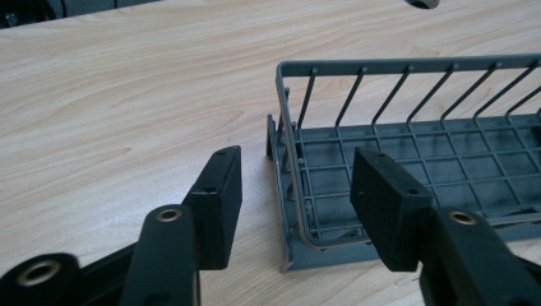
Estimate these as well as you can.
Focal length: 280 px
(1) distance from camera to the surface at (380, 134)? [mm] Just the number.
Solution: 229
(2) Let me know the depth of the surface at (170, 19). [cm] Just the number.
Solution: 29.9
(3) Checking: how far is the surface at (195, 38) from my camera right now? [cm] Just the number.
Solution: 28.8
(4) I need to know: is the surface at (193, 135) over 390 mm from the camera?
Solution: Nope.
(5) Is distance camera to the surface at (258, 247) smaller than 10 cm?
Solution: Nope.
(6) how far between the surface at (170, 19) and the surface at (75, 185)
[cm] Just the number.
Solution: 19.6
